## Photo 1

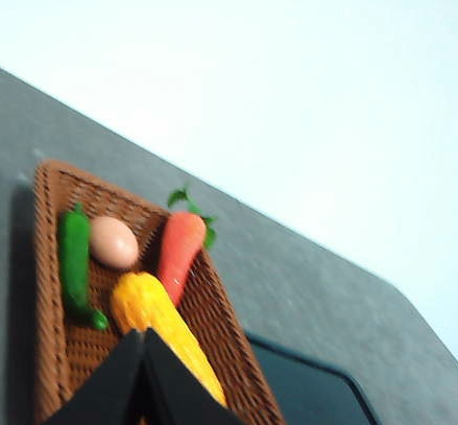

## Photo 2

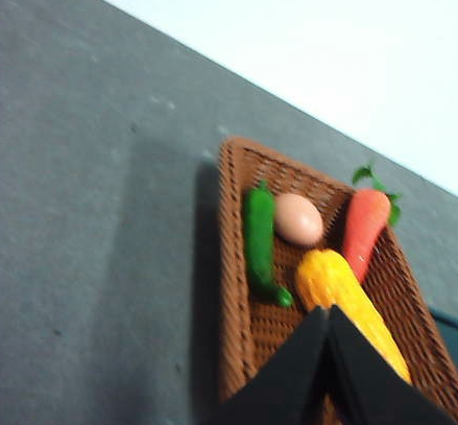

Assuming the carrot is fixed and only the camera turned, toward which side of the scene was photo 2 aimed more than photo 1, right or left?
Left
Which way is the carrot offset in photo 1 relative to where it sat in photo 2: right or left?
Left
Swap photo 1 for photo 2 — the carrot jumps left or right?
Right
